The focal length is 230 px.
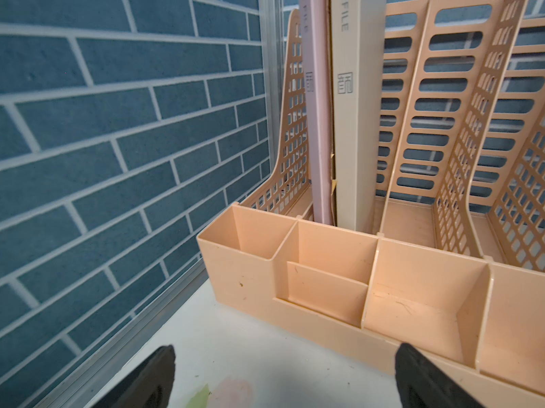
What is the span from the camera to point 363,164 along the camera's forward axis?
0.706 ft

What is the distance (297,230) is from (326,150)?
0.077 m

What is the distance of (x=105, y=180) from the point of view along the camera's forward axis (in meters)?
0.257

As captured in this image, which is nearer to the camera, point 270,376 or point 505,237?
point 270,376

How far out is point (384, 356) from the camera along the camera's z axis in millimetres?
175

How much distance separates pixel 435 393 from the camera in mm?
61

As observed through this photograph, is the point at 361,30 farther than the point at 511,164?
No

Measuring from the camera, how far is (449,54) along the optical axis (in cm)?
30.9

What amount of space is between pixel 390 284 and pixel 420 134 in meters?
0.272

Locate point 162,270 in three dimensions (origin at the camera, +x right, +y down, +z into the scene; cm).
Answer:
(-16.1, 9.3, 34.3)

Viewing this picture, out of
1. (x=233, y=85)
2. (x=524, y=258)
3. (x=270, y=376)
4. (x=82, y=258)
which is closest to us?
(x=270, y=376)

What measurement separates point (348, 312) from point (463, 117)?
0.315m

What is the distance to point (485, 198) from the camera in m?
0.353

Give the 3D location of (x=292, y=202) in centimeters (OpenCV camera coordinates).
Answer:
(3.8, 0.0, 42.2)

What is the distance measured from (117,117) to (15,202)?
0.368ft

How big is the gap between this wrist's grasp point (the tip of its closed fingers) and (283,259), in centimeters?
11.8

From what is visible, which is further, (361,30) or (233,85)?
(233,85)

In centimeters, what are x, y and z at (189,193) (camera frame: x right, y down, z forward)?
(-12.6, -1.3, 36.0)

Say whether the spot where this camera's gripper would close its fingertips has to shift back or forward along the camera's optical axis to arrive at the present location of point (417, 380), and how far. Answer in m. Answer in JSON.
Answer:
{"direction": "back", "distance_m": 0.022}

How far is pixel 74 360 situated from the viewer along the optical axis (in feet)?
0.855

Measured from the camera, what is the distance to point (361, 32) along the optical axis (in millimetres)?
159

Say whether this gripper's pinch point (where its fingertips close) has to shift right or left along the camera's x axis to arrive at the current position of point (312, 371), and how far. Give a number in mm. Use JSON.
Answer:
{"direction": "right", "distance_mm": 31}

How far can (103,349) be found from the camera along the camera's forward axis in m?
0.273

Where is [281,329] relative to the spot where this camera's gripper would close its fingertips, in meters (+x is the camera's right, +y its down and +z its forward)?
(0.005, 0.067, 0.139)

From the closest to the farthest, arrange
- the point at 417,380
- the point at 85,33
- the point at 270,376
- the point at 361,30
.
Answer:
the point at 417,380 < the point at 361,30 < the point at 270,376 < the point at 85,33

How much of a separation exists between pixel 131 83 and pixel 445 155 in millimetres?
438

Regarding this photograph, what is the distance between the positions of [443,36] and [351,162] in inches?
10.79
